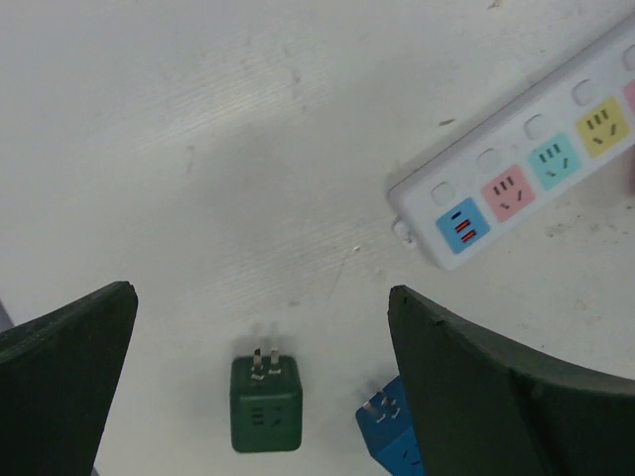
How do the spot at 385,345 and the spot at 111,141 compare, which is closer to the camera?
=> Of the spot at 111,141 and the spot at 385,345, the one nearer the lens is the spot at 111,141.
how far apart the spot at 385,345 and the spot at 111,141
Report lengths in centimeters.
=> The spot at 385,345 and the spot at 111,141 are 28.9 cm apart.
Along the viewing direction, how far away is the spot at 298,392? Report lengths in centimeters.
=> Measured from the camera, the spot at 298,392 is 33.1 cm away.
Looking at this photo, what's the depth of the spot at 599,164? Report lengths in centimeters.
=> The depth of the spot at 599,164 is 35.2 cm.
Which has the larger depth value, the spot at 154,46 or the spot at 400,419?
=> Comparing the spot at 400,419 and the spot at 154,46, the more distant object is the spot at 400,419.
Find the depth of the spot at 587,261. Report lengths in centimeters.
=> Along the camera's viewing axis, the spot at 587,261 is 40.6 cm out.
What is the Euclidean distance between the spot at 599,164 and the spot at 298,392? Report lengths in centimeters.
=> The 3D distance between the spot at 599,164 and the spot at 298,392 comes to 29.2 cm.
